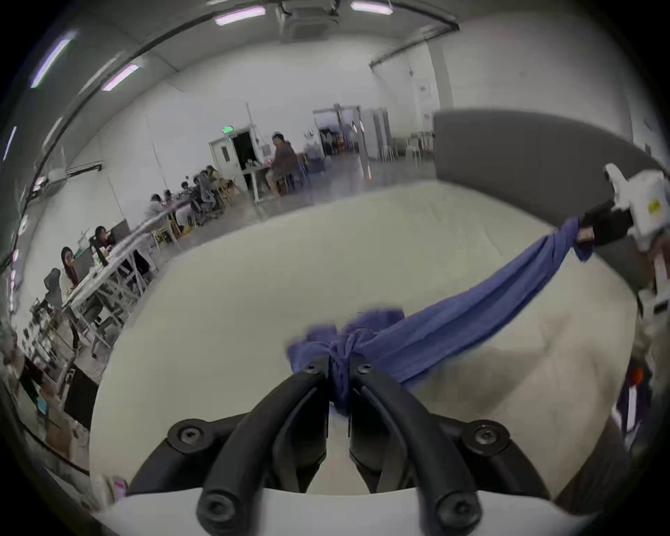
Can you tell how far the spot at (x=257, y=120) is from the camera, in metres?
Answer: It's 4.867 metres away.
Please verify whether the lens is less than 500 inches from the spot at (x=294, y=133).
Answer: Yes
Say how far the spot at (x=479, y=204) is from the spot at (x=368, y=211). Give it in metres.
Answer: roughly 0.572 metres
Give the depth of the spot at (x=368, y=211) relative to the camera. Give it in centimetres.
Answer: Estimated at 92.3 centimetres.
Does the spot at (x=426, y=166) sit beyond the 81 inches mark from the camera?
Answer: Yes
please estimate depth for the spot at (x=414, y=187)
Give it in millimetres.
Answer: It's roughly 1130 millimetres from the lens.
